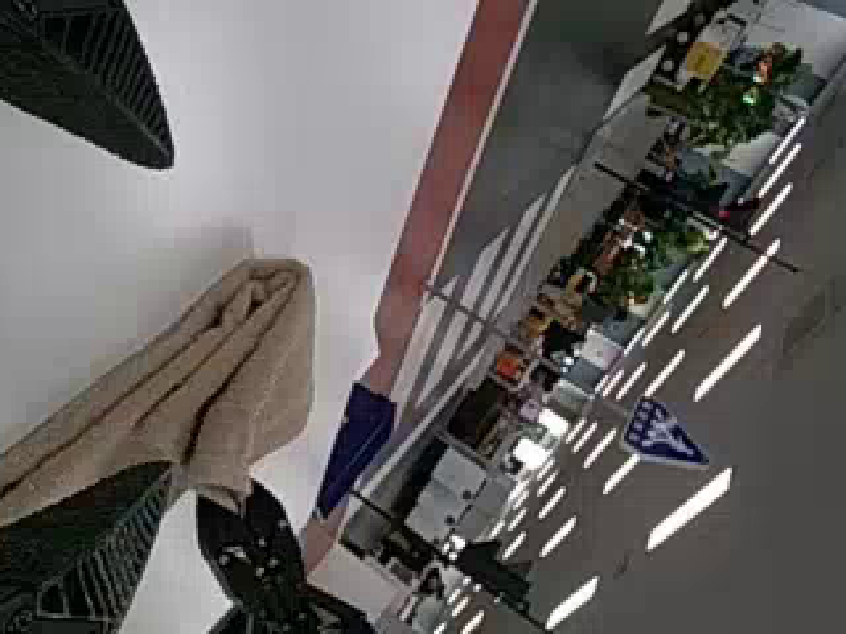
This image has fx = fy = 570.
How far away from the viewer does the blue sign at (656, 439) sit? 10.8 feet
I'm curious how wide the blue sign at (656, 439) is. 1.5 feet
